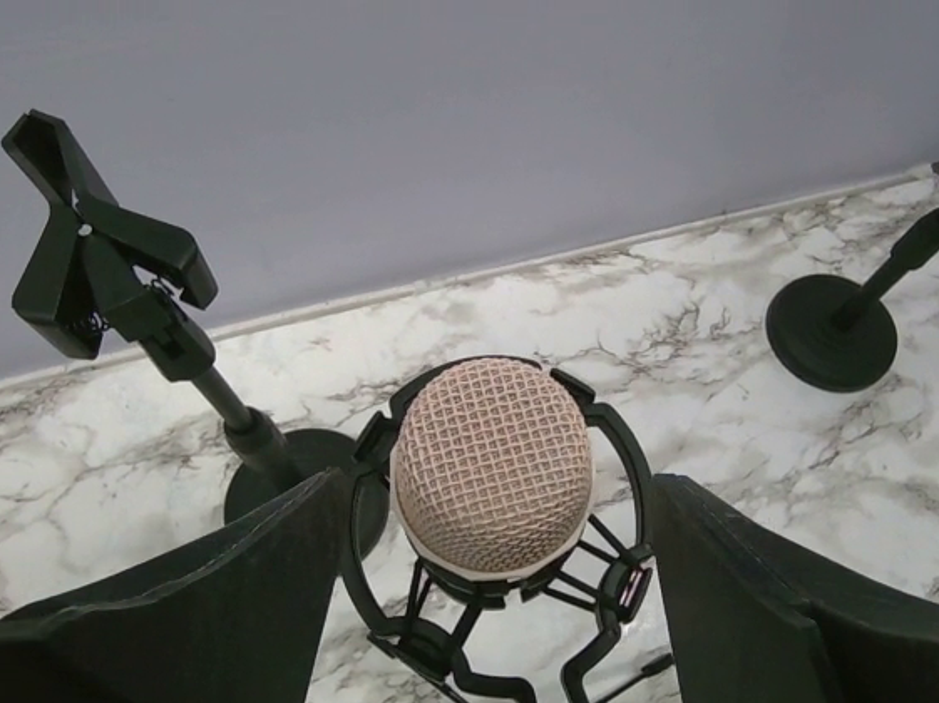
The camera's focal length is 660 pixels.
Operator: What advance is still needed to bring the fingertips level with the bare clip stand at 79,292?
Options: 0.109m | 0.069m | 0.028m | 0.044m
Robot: 0.069m
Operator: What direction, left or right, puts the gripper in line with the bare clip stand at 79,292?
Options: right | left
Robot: left
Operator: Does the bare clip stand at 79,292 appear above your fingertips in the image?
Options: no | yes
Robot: yes
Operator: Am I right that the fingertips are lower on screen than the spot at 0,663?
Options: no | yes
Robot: no
